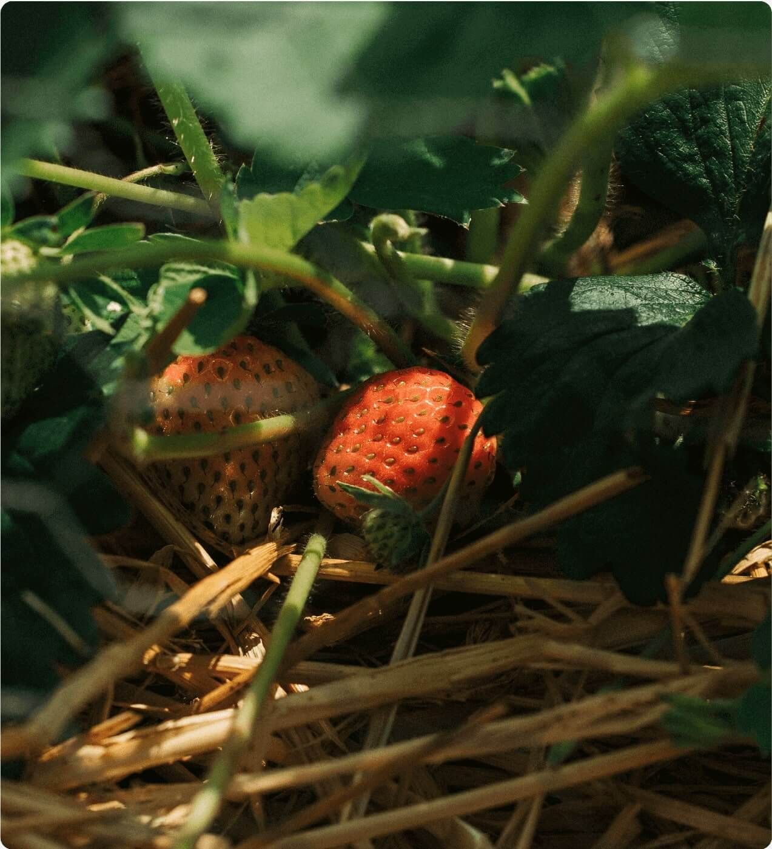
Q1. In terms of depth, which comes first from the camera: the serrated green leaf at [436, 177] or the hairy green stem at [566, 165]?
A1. The hairy green stem.

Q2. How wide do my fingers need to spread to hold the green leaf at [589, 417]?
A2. About 5.6 cm.

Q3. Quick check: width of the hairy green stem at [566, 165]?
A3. About 0.4 cm.

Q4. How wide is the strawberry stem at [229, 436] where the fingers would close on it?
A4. About 0.4 cm.

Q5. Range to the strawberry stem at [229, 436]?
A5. About 25.8 cm.

